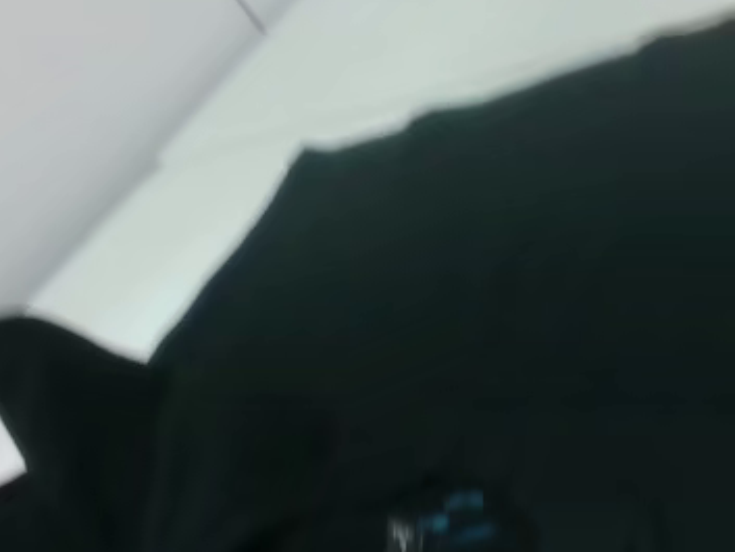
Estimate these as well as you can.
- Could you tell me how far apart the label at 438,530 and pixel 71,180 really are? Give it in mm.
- 668 mm
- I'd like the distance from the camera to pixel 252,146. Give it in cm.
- 87.1 cm
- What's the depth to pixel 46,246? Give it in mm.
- 1004 mm
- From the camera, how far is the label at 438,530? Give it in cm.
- 41.9 cm
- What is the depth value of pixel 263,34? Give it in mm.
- 1113 mm
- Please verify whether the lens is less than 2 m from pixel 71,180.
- Yes
